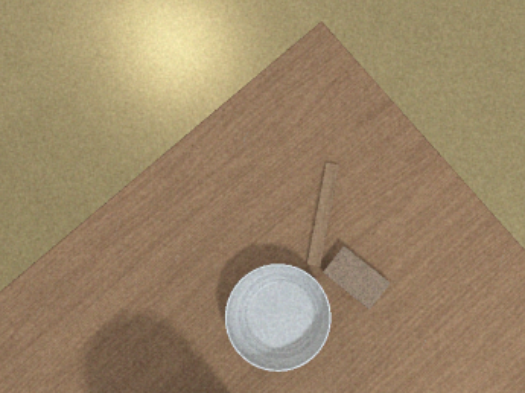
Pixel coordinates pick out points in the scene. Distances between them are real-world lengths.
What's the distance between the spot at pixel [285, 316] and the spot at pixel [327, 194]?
6.0 inches
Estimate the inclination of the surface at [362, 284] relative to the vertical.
90 degrees
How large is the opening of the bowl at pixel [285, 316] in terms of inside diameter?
4.6 inches
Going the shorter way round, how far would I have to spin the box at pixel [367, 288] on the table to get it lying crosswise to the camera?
39 degrees
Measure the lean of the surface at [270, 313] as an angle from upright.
90 degrees
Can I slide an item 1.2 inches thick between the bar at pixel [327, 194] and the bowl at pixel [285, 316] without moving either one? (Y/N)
N
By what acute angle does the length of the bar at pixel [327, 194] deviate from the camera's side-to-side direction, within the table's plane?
79 degrees
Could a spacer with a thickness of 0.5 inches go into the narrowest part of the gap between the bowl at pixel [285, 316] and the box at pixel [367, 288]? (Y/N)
Y
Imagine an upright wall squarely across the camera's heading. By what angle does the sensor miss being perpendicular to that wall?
10 degrees
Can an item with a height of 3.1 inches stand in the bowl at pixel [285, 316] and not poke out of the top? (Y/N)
N
